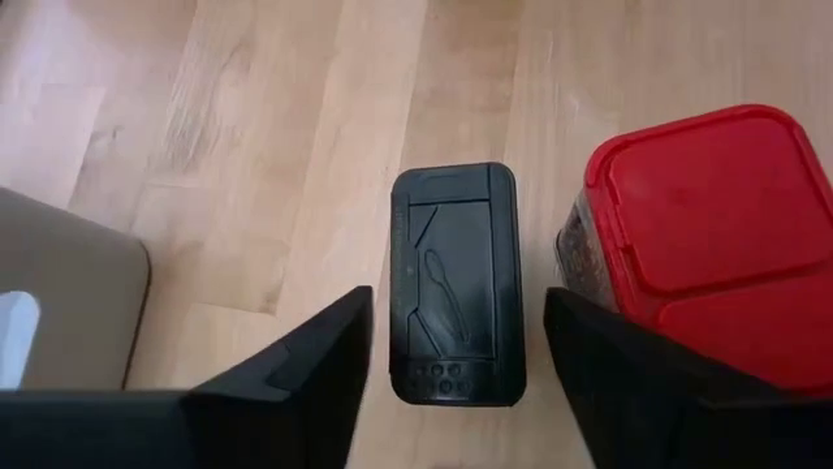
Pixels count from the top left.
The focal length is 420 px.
The true width of the black-lidded dark tin seen at (454, 282) is 0.031 metres.
The distance from the camera to the red-lidded tin seen at (698, 228) comes out to 0.089 metres.
Measured along its longest side, the black-lidded dark tin seen at (454, 282) is about 0.056 metres.
From the viewpoint of this photo, the black-lidded dark tin seen at (454, 282) is 0.098 metres away.
